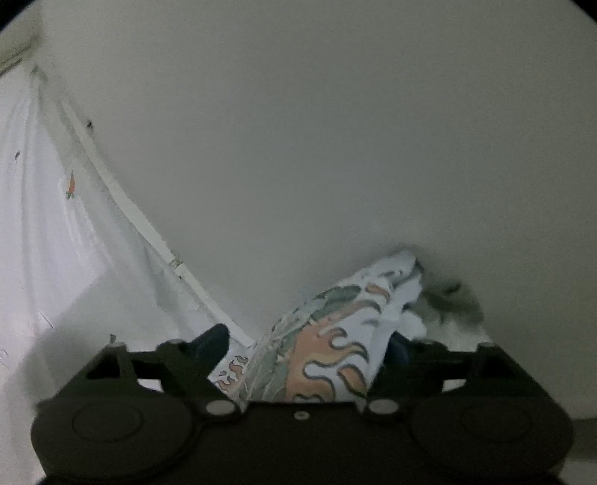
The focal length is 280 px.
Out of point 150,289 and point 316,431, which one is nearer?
point 316,431

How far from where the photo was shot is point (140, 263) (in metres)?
0.451

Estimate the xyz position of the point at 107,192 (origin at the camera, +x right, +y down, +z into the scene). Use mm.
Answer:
(-381, -122, 433)

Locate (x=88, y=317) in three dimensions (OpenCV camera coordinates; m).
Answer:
(-0.394, 0.116, 0.386)

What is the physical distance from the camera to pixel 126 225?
17.48 inches

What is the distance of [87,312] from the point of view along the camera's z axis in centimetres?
38.8

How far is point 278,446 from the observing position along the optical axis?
0.043 metres

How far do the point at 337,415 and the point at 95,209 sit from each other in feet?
1.838

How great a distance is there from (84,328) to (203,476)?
524 mm

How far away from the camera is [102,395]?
48 mm

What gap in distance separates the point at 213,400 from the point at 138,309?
0.473 metres

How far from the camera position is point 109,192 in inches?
17.12

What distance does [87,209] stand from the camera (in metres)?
0.411

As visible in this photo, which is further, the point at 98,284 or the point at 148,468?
the point at 98,284

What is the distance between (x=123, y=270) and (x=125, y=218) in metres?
0.099

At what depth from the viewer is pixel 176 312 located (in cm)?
46.3

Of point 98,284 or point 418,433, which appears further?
point 98,284

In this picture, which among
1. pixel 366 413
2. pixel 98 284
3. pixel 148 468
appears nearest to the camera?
pixel 148 468

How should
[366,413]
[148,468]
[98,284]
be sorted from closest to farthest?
[148,468] → [366,413] → [98,284]

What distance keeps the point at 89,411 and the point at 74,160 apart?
60.8 cm

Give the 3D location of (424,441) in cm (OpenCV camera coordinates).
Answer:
(2.4, 3.6, 4.1)

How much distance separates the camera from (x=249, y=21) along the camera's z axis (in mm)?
114

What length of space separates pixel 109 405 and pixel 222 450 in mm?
30
